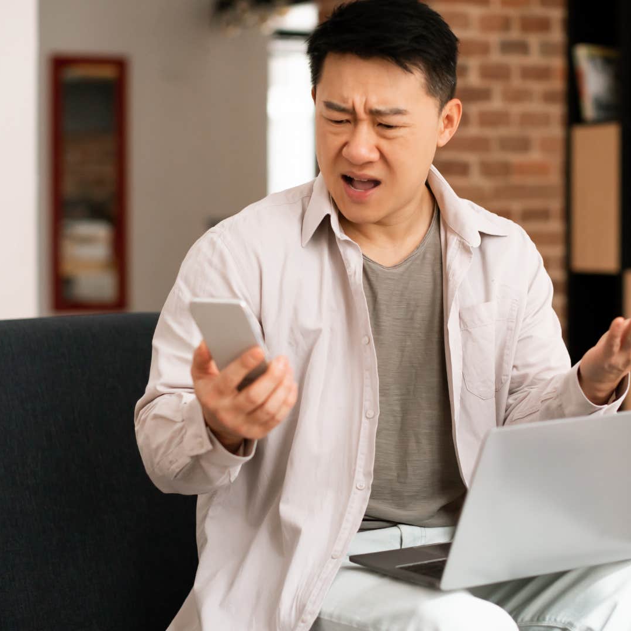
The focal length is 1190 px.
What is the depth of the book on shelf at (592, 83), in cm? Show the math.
Edges: (594, 44), (597, 122)
True size ≈ 28.5 cm
Size in pixels = √((597 - 594)² + (122 - 44)²) = 78 px
Depth = focal length × true size / size in pixels = 1190 × 28.5 / 78 = 434.8 cm
